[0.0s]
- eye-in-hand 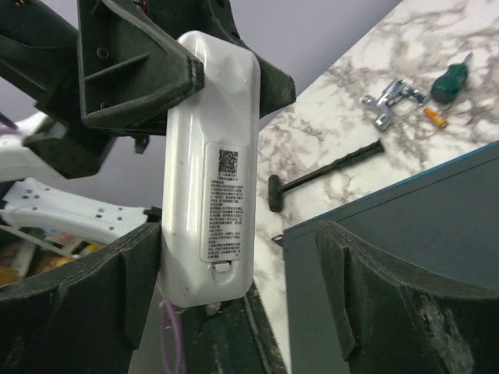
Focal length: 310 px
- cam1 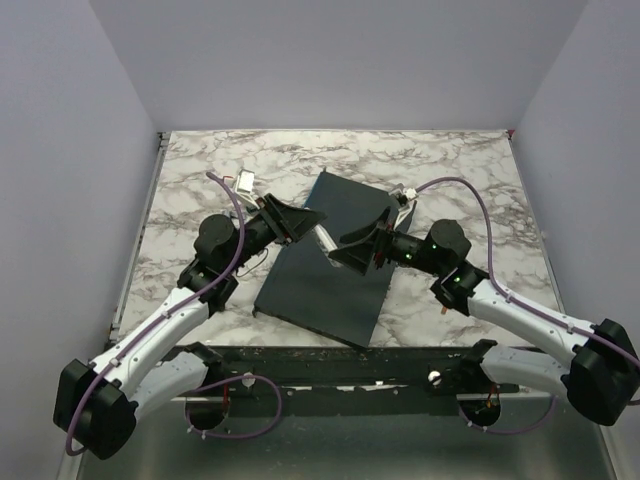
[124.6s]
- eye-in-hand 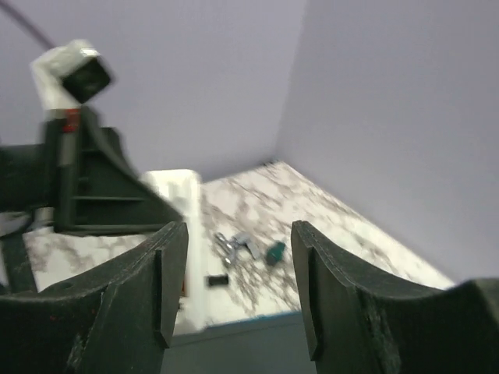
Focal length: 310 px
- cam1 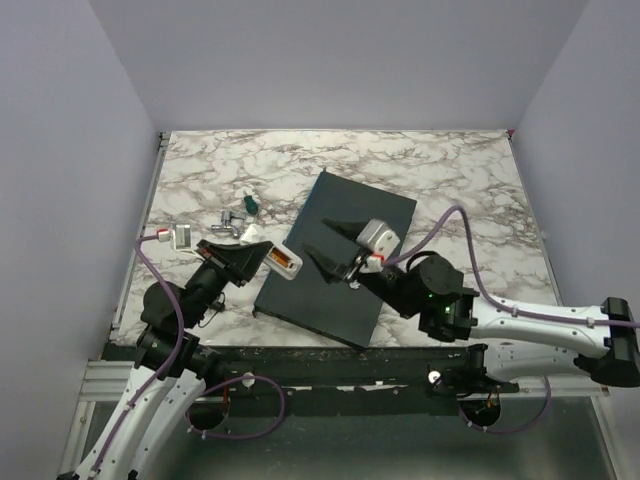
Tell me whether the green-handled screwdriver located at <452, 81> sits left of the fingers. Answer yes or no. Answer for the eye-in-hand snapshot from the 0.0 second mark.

no

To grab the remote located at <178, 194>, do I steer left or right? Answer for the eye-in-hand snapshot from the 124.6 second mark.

left

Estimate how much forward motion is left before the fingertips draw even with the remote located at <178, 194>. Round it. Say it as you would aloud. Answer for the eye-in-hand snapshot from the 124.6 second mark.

eight centimetres

